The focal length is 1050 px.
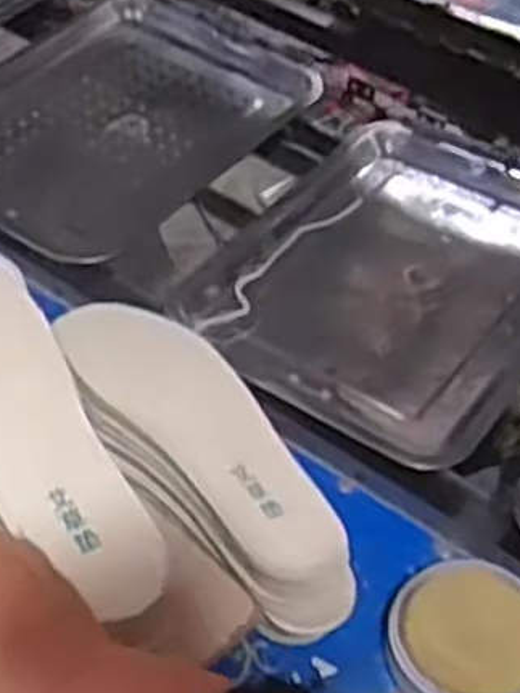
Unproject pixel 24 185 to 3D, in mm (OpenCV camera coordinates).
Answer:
(-207, -139, 933)

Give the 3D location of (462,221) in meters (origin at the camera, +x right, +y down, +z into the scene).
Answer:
(0.178, -0.108, 0.954)

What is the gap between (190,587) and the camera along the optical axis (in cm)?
65.1

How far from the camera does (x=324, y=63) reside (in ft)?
3.463

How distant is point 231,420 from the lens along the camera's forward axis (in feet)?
2.197

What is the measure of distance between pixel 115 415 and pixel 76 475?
0.099 meters

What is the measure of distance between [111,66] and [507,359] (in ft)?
1.616

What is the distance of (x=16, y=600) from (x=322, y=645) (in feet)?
1.025

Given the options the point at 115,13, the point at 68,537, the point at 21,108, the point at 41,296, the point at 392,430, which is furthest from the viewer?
the point at 115,13

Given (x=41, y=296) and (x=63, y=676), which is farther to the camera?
(x=41, y=296)

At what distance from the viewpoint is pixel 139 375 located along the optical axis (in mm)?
690

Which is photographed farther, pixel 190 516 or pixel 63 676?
pixel 190 516

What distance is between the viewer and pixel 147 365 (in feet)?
2.278

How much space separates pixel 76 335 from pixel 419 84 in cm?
76.7

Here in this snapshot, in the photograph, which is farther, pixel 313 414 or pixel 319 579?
pixel 313 414

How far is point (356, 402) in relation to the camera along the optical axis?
789mm

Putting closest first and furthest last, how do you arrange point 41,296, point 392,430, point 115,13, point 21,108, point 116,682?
point 116,682 → point 392,430 → point 41,296 → point 21,108 → point 115,13

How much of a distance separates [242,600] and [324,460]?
0.524ft

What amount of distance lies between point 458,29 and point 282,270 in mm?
426

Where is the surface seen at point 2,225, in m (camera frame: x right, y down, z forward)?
(-0.214, -0.098, 0.874)

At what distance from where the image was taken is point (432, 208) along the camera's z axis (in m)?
0.963

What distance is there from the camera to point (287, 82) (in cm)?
105.3

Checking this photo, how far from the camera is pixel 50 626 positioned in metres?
0.422
